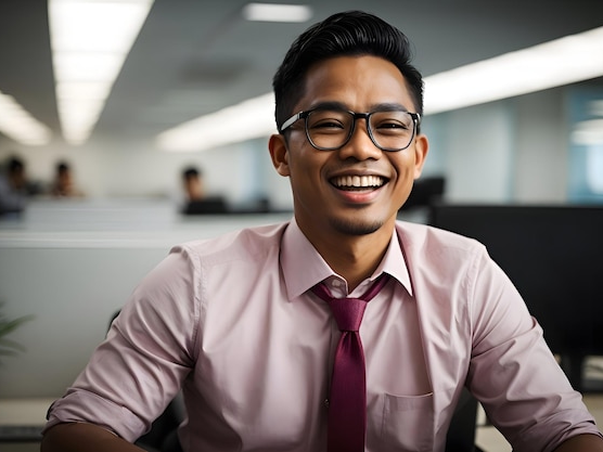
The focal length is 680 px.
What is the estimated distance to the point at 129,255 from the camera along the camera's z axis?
1.63 metres

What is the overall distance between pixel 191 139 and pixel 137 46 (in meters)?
6.66

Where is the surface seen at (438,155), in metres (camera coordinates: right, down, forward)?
(2.11, -1.09, 10.48)

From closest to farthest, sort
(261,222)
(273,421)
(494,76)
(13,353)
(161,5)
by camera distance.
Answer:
(273,421), (13,353), (261,222), (161,5), (494,76)

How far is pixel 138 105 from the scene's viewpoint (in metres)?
11.1

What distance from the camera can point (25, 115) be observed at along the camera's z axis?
36.4ft

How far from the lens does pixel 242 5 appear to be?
5925 mm

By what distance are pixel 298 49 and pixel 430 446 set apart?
2.27 ft

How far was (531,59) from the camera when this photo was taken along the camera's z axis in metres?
7.02

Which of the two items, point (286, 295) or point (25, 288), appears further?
point (25, 288)

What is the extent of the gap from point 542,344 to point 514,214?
1.63 feet

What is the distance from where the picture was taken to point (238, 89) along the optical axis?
954 cm

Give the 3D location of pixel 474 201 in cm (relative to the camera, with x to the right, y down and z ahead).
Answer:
(236, -34, 930)

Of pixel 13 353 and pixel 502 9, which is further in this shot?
pixel 502 9

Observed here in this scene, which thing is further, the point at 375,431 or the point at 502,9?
the point at 502,9

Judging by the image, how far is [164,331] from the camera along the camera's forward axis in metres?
1.05

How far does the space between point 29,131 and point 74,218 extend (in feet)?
36.7

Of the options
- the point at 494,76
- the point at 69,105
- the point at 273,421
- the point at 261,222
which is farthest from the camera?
the point at 69,105

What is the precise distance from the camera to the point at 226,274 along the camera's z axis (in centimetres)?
113

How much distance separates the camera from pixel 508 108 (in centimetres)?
929

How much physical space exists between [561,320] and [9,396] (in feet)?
4.21

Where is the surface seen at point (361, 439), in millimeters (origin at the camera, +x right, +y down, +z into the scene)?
(93, 331, 1053)

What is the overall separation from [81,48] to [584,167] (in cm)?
617
